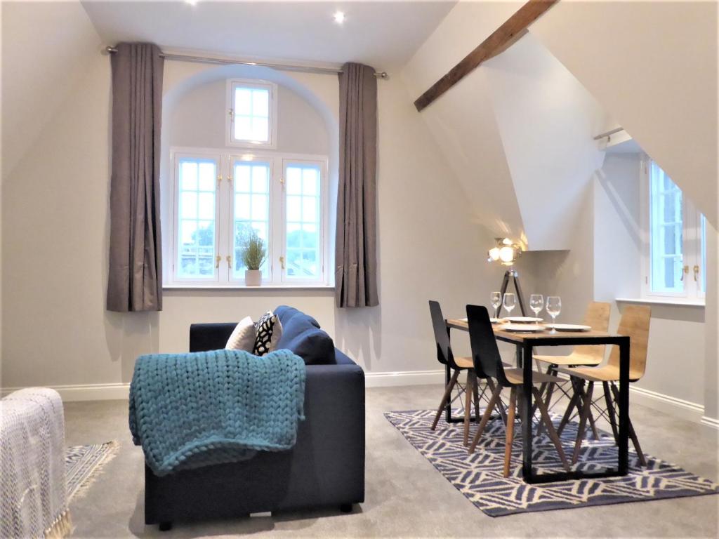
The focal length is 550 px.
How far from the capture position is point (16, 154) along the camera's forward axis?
427cm

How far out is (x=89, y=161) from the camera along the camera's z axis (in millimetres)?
4512

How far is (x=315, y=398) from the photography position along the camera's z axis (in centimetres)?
226

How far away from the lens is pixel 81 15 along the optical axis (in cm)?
397

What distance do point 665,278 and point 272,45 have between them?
3769 millimetres

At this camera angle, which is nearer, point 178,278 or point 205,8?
point 205,8

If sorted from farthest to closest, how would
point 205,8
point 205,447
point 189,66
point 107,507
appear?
point 189,66
point 205,8
point 107,507
point 205,447

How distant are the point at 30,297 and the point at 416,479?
3.47 m

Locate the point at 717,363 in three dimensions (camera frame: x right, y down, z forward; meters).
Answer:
(2.30, 0.60, 3.52)

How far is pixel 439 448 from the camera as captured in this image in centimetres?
323

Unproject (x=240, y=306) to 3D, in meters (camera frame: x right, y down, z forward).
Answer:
(-1.04, 0.32, 4.81)

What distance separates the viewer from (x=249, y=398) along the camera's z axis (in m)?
2.14

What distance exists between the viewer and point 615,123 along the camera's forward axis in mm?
4441

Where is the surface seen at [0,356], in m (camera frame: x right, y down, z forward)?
(-2.86, 0.70, 4.36)

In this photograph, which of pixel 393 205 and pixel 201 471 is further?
pixel 393 205

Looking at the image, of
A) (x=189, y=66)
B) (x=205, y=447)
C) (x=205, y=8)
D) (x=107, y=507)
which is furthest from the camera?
(x=189, y=66)

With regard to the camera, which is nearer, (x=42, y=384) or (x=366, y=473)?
(x=366, y=473)

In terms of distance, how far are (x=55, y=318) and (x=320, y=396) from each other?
10.5ft

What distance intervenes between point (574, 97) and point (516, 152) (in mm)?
615

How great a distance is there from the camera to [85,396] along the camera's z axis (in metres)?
4.48

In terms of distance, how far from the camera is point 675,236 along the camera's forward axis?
4344 mm

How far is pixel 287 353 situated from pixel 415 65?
3.45 metres

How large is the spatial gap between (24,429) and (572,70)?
3.23m
